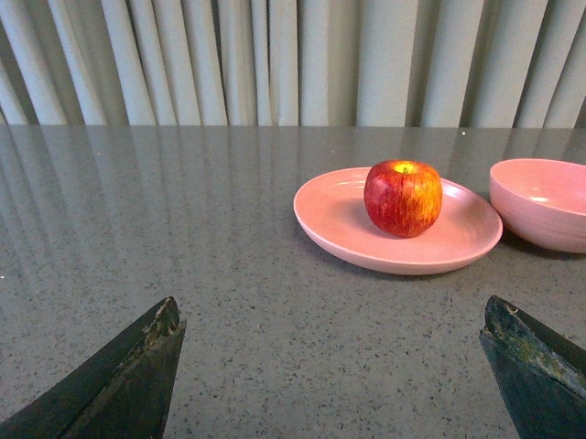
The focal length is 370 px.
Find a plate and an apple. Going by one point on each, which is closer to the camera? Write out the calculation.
Plate: at (339, 224), depth: about 36.6 cm
Apple: at (402, 198), depth: about 31.1 cm
Comparison: 31.1 < 36.6
Answer: apple
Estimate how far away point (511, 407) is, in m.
0.088
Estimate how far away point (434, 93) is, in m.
0.690
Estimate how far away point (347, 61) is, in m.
0.679
